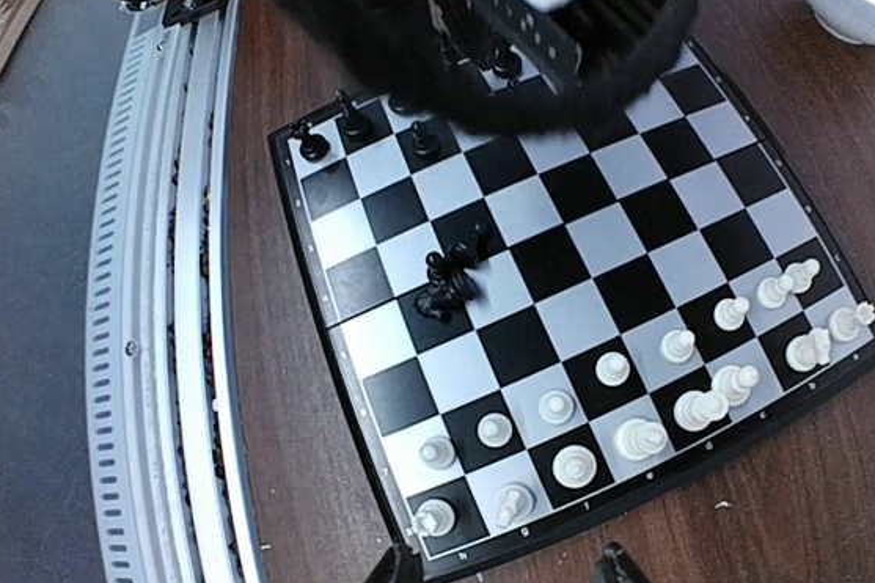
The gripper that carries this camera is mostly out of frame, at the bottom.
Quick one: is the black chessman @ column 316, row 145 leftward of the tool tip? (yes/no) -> yes
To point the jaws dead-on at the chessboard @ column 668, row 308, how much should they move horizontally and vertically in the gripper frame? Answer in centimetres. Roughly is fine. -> Move the gripper 8 centimetres right and 3 centimetres down.
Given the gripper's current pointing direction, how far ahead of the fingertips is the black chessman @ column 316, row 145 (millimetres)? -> Something like 244 millimetres.
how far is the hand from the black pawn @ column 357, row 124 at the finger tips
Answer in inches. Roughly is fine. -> approx 11 inches
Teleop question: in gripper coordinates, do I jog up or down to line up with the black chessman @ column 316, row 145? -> The gripper should go up.
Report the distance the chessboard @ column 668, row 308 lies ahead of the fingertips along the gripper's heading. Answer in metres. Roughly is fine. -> About 0.16 metres.
